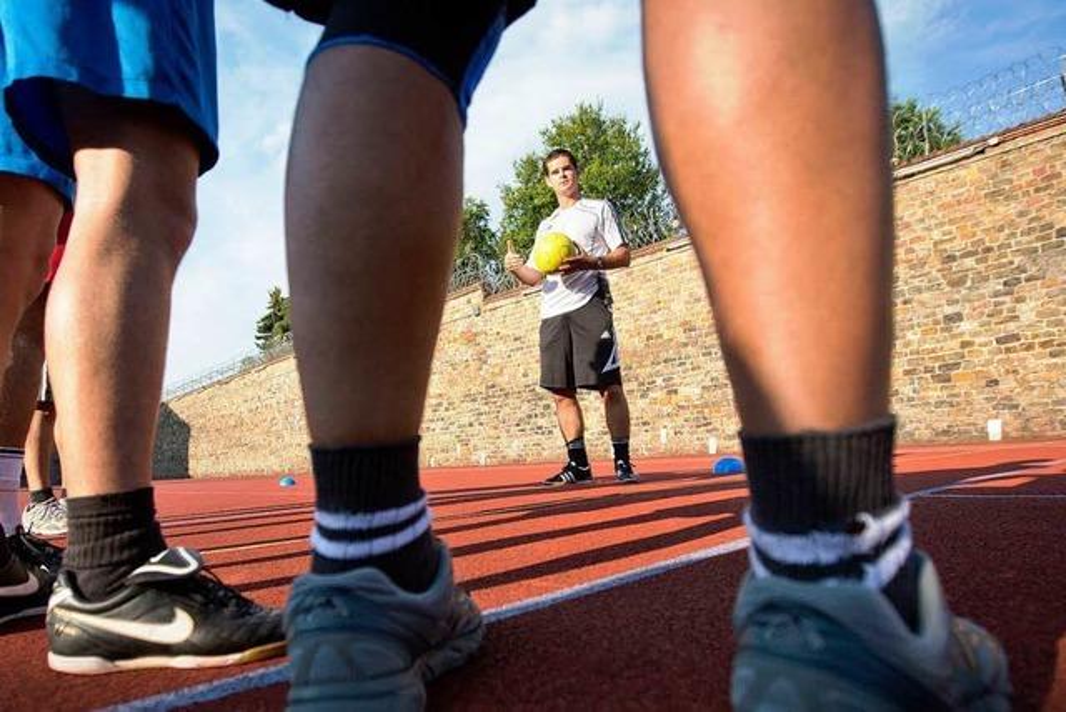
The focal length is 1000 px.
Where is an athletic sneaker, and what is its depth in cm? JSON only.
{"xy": [160, 621], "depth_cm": 121.0}
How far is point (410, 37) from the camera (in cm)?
100.7
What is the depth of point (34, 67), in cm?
129.1
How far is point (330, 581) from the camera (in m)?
0.938
